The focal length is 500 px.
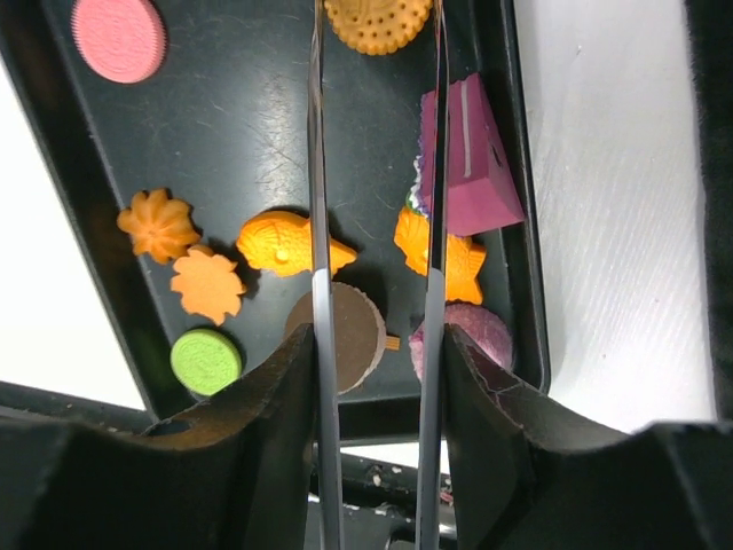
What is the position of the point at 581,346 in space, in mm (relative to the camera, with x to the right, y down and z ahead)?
(120, 40, 271)

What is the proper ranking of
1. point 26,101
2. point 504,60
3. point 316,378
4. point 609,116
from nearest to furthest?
point 316,378 → point 504,60 → point 609,116 → point 26,101

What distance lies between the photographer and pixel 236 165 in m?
0.269

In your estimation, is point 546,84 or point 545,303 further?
point 545,303

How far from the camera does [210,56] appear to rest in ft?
0.824

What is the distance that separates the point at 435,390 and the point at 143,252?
0.757 feet

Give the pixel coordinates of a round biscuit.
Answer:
(375,21)

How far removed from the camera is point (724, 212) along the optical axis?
22.2 cm

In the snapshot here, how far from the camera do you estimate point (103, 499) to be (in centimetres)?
3.9

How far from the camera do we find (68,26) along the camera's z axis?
0.258m

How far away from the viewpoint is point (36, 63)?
0.837 ft

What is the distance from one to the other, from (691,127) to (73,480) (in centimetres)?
26.9

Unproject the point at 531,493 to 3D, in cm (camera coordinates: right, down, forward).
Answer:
(1.8, 2.4, 5.3)

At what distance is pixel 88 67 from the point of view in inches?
10.42

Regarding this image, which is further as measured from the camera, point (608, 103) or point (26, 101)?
point (26, 101)

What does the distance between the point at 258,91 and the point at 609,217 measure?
0.189 m

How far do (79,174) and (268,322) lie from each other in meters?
0.130

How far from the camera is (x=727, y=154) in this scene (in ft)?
0.698
